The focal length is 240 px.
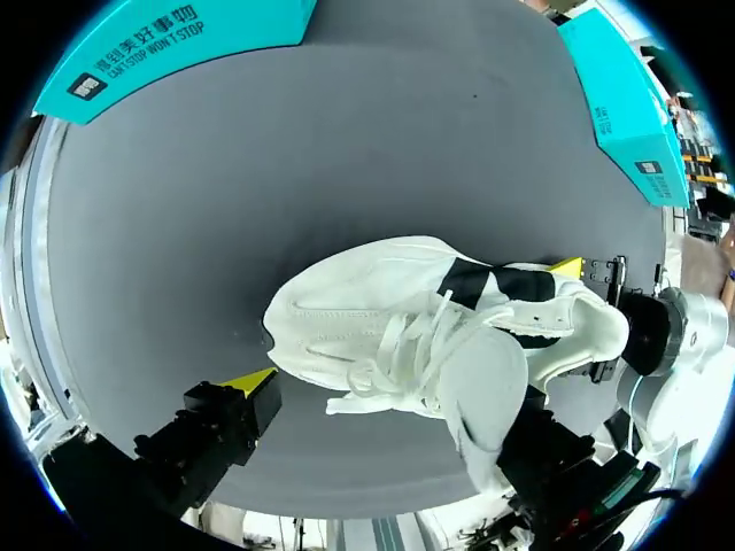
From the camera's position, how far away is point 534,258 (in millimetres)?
209

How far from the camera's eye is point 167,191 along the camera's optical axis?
15.3 centimetres

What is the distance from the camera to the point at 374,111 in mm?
164

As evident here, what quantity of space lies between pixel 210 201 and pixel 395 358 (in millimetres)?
183

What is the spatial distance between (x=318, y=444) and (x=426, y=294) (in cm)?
21.1

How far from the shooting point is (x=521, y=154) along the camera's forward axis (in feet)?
0.606

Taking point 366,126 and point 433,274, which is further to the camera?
point 366,126

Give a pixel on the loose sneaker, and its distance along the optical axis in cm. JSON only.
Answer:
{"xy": [379, 323], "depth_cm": 13.6}

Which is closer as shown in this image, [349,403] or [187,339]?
[349,403]

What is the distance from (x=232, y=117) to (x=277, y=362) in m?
0.201

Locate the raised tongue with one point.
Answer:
(482, 385)

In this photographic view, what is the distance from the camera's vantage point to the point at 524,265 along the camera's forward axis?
200 millimetres

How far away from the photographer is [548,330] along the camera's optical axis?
119 millimetres

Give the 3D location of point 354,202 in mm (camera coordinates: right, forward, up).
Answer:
(-9, 178, 60)

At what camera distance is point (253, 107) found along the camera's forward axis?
0.150 metres

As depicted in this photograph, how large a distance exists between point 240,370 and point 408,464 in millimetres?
237

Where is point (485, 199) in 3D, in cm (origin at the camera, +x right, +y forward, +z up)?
(10.7, 19.0, 7.4)

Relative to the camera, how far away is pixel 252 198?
16.8 cm

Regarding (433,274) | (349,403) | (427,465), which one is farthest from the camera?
(427,465)
